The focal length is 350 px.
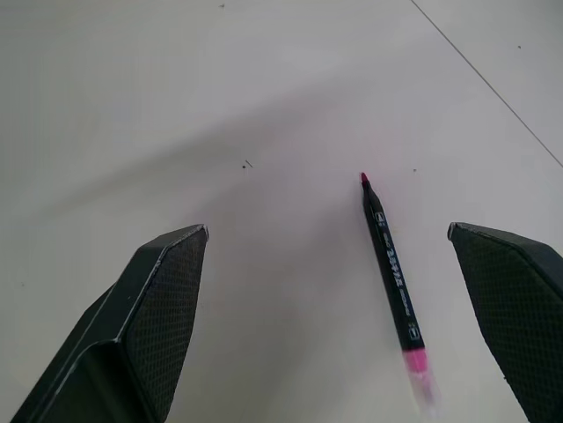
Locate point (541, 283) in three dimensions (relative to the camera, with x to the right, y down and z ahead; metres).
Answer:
(0.050, 0.014, 0.065)

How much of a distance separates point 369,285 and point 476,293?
11.5 centimetres

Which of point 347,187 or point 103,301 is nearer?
point 103,301

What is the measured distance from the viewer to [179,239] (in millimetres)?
81

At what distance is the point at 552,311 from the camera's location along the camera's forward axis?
0.06 meters

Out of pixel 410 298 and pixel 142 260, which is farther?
pixel 410 298

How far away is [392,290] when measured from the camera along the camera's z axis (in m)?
0.19

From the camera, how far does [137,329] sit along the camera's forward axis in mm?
60

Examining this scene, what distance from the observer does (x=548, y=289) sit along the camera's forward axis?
6.3cm

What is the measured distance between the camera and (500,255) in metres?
0.08

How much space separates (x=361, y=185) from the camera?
8.86 inches

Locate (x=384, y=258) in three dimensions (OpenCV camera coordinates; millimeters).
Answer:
(62, 27, 198)

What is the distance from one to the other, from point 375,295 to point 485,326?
0.12 meters

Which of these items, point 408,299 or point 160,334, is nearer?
point 160,334

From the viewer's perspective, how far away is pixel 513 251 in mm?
73

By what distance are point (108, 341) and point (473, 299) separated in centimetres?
8.7

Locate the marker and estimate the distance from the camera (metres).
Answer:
(391,265), 0.196 metres

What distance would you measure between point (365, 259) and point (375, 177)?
55 mm
